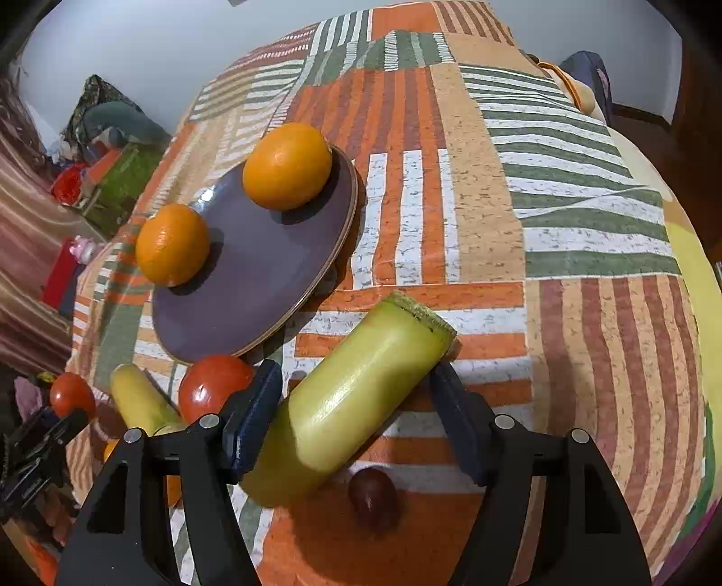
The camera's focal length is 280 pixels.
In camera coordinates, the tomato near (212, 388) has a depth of 11 cm.
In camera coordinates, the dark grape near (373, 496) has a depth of 9 cm.
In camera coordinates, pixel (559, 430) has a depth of 8 cm.
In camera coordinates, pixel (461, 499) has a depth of 8 cm.
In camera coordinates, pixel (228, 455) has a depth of 6 cm.
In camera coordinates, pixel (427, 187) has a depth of 15 cm.
